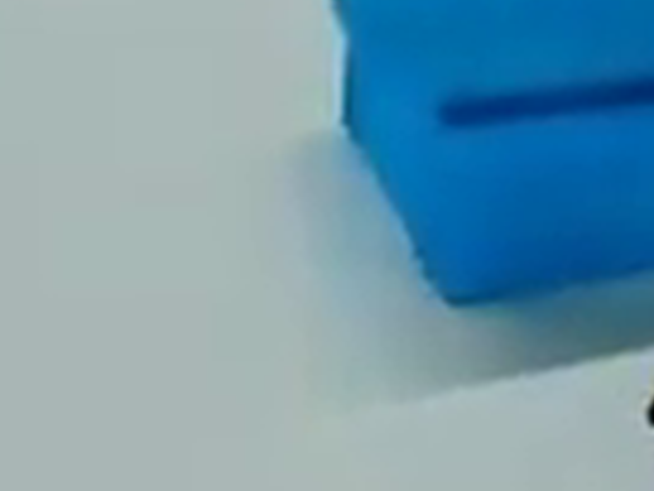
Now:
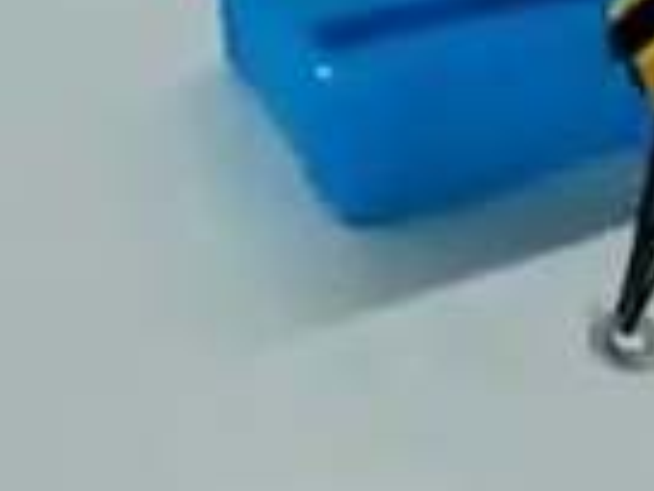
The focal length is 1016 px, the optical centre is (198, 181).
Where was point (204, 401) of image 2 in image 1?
[293, 460]
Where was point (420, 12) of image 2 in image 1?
[527, 102]
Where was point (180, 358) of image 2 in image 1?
[273, 415]
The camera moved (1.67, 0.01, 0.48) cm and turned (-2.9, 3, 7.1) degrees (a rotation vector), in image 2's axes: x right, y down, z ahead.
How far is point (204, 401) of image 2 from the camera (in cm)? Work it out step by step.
Match in image 1: (293, 460)
Lens distortion: too large to triangulate
Estimated depth ~ 24.1 cm
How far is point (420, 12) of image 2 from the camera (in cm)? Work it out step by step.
Match in image 1: (527, 102)
Lens distortion: too large to triangulate
Estimated depth ~ 36.5 cm
